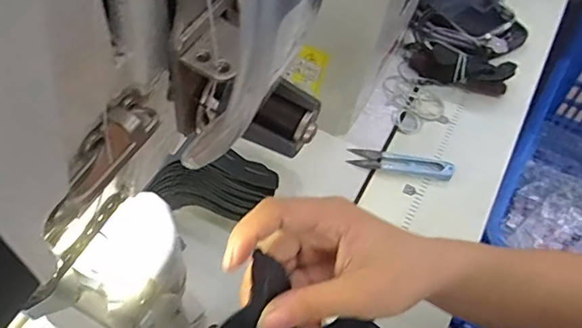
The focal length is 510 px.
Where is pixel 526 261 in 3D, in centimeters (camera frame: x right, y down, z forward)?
(15.7, 6.4, 34.0)

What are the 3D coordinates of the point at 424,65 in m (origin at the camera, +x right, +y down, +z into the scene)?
(0.147, -0.108, 0.562)

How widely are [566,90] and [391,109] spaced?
710mm

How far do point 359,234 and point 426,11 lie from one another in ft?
1.388

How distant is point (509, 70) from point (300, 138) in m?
0.487

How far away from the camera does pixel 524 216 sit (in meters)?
0.972

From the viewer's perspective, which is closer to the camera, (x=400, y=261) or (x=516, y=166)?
(x=400, y=261)

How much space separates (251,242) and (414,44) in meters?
0.421

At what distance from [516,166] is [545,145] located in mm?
94

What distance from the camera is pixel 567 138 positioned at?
1.108 meters

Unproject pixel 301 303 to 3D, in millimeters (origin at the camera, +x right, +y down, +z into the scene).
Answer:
(5, 71, 261)

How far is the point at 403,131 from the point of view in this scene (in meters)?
0.533

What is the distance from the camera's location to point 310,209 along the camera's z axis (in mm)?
263

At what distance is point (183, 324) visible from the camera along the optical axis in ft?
1.281

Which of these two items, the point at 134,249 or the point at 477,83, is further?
the point at 477,83

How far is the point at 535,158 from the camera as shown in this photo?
1059 millimetres

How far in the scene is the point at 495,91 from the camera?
561mm

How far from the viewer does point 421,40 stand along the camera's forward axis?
0.592 m

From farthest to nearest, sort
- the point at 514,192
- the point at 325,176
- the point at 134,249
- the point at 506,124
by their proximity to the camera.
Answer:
the point at 514,192 > the point at 506,124 > the point at 325,176 > the point at 134,249

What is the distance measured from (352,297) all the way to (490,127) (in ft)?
1.168

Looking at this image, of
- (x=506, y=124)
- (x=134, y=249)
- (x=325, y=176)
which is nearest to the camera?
(x=134, y=249)

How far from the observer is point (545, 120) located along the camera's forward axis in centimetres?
112.1
